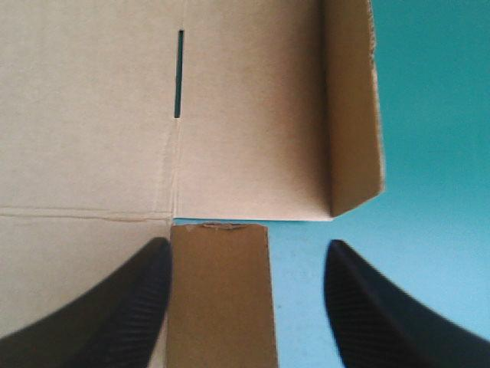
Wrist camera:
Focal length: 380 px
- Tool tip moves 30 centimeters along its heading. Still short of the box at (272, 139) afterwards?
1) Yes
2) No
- 2
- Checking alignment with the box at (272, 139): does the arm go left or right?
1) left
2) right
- 2
